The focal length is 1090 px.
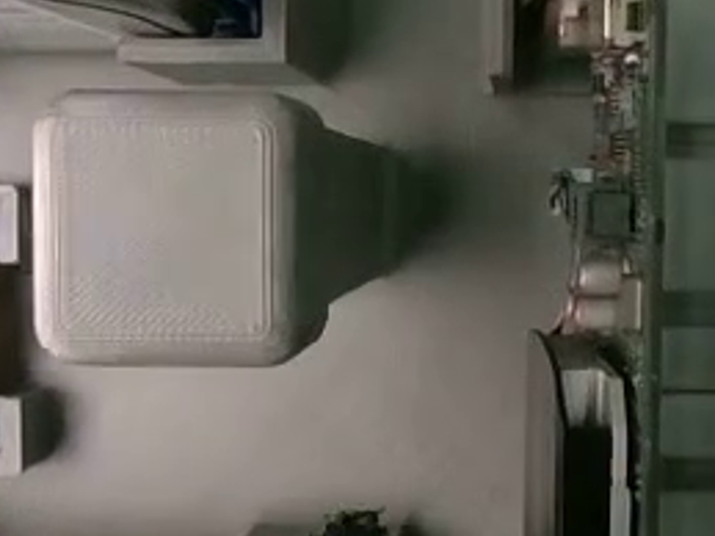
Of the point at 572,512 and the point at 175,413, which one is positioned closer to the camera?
the point at 572,512

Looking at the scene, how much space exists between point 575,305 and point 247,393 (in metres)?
0.102

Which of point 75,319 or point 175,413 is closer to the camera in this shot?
point 75,319

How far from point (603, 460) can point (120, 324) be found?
0.296 ft

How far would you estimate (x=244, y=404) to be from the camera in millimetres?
265

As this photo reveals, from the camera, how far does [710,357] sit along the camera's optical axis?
250mm

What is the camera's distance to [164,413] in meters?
0.268

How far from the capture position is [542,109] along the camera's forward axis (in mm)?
248

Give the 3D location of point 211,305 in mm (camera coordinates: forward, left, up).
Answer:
(116, 15, -4)

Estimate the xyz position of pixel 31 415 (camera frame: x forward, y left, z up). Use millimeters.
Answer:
(264, 73, -34)

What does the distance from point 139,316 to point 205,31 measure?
116mm

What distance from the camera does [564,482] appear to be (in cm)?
17.8

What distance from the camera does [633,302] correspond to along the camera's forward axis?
17.3 cm

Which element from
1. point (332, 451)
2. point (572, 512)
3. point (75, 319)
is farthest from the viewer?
point (332, 451)

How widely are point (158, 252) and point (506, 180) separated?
147mm

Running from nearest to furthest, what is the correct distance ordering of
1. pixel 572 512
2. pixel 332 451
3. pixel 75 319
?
pixel 75 319, pixel 572 512, pixel 332 451

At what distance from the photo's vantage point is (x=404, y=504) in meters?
0.261

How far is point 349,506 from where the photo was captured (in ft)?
0.862

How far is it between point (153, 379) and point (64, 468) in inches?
1.18

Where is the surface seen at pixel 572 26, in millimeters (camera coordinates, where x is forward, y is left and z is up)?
(188, -38, 43)

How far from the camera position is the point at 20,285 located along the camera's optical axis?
10.50 inches

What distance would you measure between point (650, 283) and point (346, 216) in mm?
51
